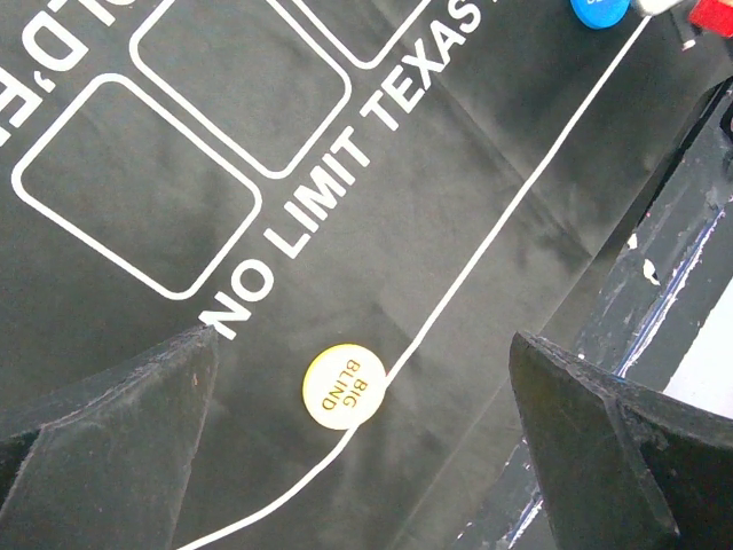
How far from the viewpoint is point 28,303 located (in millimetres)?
224

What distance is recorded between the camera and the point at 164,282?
24.6 cm

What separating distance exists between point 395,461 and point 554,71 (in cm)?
27.2

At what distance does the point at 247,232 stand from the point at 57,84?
10.5 cm

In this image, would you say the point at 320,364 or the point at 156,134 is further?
the point at 320,364

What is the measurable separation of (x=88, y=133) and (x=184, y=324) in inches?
3.93

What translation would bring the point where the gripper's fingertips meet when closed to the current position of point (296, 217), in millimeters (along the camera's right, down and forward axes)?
(-36, -50, 118)

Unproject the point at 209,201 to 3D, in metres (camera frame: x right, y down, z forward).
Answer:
(-0.079, -0.037, 0.249)

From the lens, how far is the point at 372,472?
1.011 feet

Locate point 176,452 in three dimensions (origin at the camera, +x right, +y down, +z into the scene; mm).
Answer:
(-46, 43, 120)

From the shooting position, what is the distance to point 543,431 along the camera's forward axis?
120mm

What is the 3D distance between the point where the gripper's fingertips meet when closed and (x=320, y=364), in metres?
0.139

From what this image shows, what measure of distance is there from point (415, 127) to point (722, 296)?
326 millimetres

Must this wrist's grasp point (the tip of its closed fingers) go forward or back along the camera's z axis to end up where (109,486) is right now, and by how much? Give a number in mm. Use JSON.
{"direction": "back", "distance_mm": 61}

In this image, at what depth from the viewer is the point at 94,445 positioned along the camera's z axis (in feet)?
0.275

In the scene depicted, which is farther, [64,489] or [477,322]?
[477,322]

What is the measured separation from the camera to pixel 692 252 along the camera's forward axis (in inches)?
15.74

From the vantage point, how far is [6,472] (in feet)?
0.208

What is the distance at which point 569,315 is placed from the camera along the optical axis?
35.5cm

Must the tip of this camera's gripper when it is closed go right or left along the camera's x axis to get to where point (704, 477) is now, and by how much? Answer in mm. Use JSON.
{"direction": "right", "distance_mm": 46}

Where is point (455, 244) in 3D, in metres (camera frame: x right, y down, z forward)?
(0.055, -0.019, 0.309)

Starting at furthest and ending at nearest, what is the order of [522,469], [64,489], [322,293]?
[522,469], [322,293], [64,489]

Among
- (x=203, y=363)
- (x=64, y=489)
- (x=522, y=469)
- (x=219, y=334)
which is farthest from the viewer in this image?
(x=522, y=469)

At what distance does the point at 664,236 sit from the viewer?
1.272 feet

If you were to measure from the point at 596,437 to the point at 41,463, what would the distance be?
0.093 m

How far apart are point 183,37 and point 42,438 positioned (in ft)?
0.713

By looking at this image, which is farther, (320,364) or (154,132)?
(320,364)
